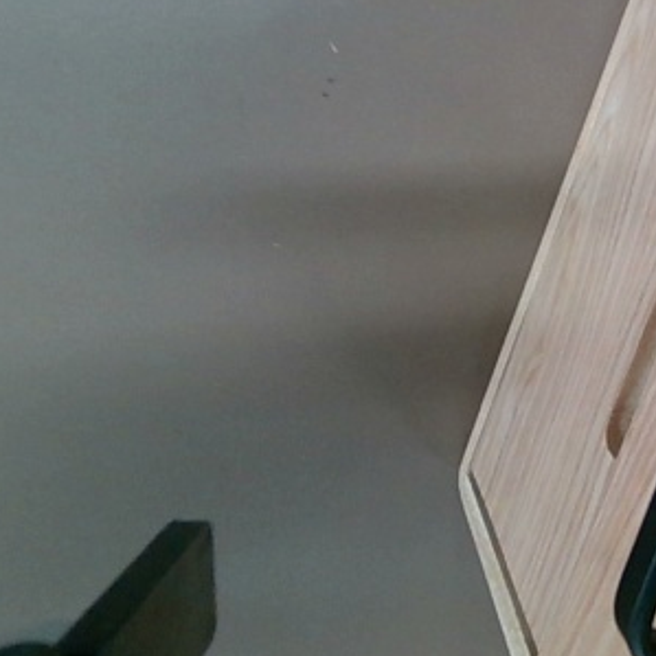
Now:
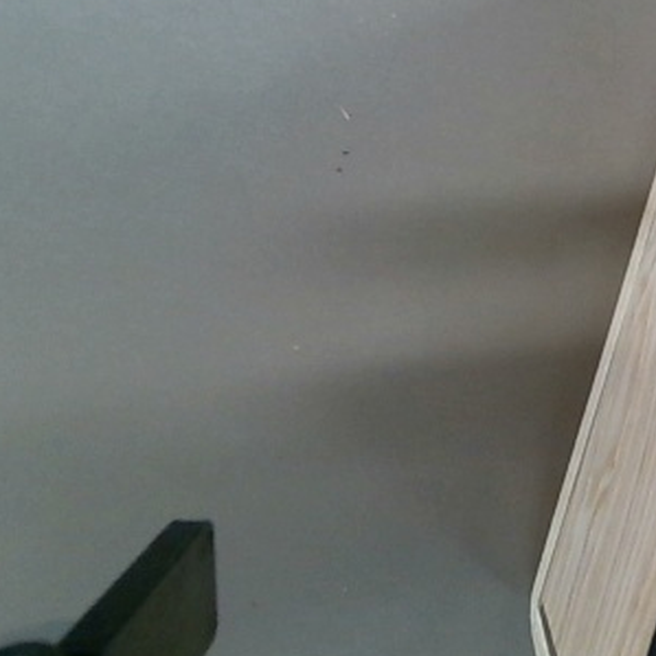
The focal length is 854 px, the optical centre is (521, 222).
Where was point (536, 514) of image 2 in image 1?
[468, 399]
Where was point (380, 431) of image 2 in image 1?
[343, 321]
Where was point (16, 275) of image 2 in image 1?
[33, 167]
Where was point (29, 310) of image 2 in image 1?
[43, 199]
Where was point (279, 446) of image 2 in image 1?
[255, 330]
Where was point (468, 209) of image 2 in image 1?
[430, 136]
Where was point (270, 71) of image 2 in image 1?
[272, 5]
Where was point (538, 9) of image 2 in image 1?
out of view
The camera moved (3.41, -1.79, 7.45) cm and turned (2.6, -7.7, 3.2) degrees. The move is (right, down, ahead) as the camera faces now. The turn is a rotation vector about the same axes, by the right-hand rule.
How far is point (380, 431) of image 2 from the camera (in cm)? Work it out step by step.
Same point in image 1: (343, 321)
Lens distortion: small
Without the rotation = (343, 321) rotated by (-2.6, 7.7, -3.2) degrees = (466, 365)
Parallax in x = 466 - 380 = 86 px
Pixels from centre = 466 - 521 = -55 px
Depth = (focal length * move right - pixels from centre * move ahead) / parallax = (854 * 3.41 - (-55) * 7.45) / 86 = (2912.14 - (-409.75)) / 86 = 3321.89 / 86 = 38.6 cm
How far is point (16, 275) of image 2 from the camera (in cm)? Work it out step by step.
Same point in image 1: (33, 167)
Lens distortion: small
Without the rotation = (33, 167) rotated by (-2.6, 7.7, -3.2) degrees = (175, 231)
Parallax in x = 175 - 16 = 159 px
Pixels from centre = 175 - 521 = -346 px
Depth = (focal length * move right - pixels from centre * move ahead) / parallax = (854 * 3.41 - (-346) * 7.45) / 159 = (2912.14 - (-2577.7)) / 159 = 5489.84 / 159 = 34.5 cm
